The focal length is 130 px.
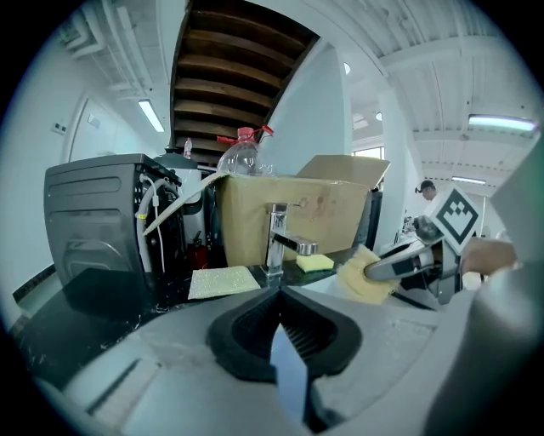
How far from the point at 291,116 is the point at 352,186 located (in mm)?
1335

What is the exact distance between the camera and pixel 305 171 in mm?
850

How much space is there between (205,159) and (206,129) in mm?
529

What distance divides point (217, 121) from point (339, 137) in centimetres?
156.0

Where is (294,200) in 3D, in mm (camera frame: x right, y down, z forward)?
(52, -51, 333)

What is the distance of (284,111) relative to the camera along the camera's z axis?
1338 mm

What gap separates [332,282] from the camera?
0.334 metres

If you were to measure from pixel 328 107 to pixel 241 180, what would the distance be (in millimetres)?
1080

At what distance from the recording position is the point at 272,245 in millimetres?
285

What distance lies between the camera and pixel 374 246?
1251 mm

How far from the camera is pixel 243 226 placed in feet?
1.003

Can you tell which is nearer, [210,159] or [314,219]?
[314,219]

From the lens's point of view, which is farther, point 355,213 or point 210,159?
point 210,159

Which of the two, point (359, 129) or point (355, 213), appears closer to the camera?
point (355, 213)

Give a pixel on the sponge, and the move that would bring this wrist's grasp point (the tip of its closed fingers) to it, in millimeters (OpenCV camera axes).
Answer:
(359, 277), offset (134, 42, 70)

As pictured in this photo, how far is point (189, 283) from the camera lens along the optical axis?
21.8cm

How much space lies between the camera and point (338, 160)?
0.710m

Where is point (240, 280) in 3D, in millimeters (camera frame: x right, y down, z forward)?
(-67, 122, 238)
